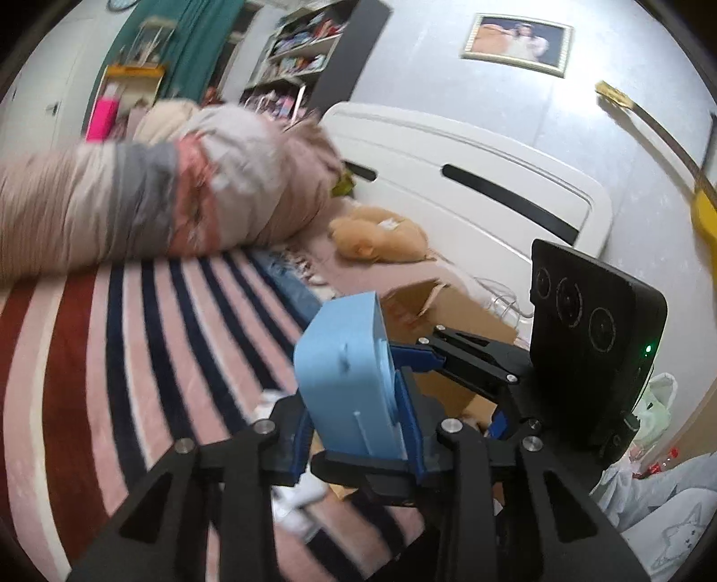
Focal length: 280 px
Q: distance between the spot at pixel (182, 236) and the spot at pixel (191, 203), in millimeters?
74 millimeters

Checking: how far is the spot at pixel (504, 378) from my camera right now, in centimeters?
13.6 centimeters

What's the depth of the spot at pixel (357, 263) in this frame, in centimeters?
66.4 centimeters

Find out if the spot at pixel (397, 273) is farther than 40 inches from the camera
no

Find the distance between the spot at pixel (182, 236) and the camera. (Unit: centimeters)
48.8 centimeters

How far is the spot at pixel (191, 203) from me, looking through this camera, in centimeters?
47.5 centimeters

